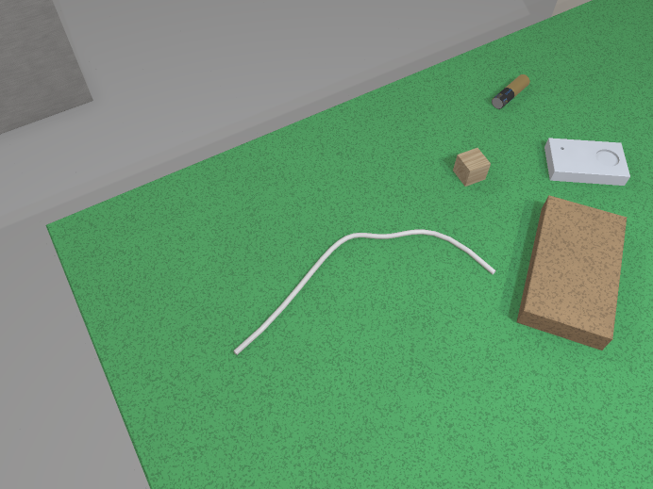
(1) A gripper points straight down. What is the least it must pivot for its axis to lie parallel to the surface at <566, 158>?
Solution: 90°.
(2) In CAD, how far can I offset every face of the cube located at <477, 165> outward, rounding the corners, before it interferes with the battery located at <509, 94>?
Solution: 0.11m.
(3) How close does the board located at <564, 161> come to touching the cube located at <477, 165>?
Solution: 0.08m.
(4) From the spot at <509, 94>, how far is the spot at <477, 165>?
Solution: 0.15m.
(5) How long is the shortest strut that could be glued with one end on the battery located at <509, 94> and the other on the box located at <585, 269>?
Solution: 0.17m.
